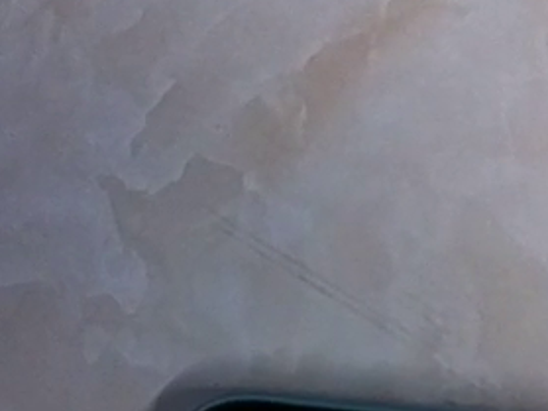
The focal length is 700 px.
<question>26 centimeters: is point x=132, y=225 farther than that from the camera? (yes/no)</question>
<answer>no</answer>
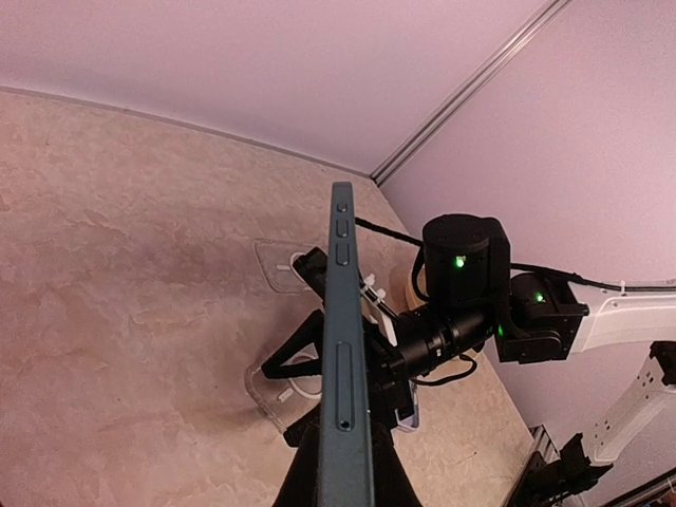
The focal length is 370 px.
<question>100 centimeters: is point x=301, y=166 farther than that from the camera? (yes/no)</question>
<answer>no</answer>
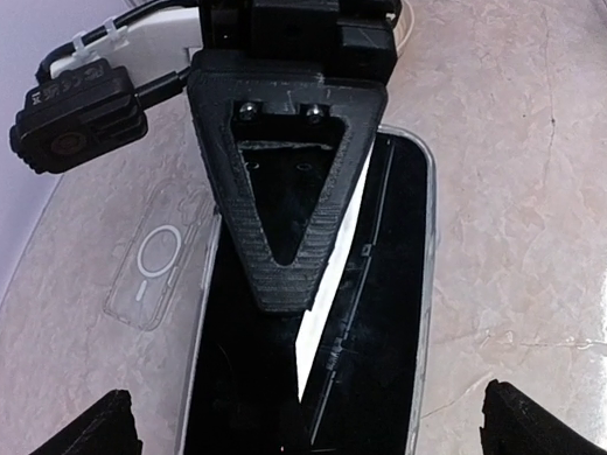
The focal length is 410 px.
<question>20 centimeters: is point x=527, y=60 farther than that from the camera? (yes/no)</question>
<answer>yes</answer>
